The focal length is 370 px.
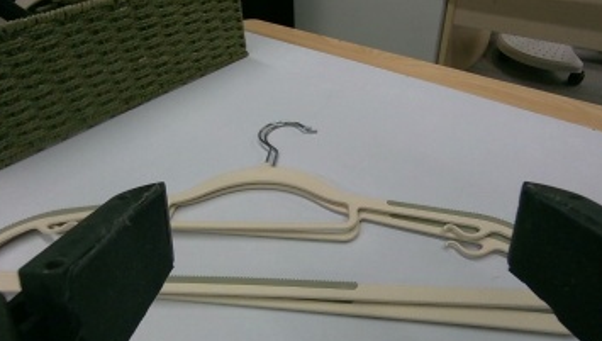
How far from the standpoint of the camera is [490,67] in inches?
69.75

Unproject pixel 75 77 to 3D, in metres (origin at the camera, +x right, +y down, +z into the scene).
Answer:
(-0.229, -0.095, 0.376)

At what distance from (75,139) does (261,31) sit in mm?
375

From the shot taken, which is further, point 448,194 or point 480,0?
point 480,0

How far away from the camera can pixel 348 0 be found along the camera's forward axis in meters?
1.543

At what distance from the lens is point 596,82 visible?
5.233 feet

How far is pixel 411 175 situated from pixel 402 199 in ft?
0.101

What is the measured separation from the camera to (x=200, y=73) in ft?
1.592

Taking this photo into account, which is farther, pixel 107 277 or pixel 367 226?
pixel 367 226

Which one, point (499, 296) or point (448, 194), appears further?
point (448, 194)

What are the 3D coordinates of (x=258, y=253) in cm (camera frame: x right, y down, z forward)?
(-3.0, 5.9, 26.1)

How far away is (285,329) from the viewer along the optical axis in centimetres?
21.6

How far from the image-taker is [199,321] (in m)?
0.224

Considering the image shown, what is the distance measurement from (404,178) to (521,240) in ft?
0.746

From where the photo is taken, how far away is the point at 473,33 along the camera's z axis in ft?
5.346

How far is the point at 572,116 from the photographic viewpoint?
0.400 metres

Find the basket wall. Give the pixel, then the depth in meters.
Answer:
[75,63], 0.371 meters

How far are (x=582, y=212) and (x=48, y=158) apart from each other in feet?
1.401
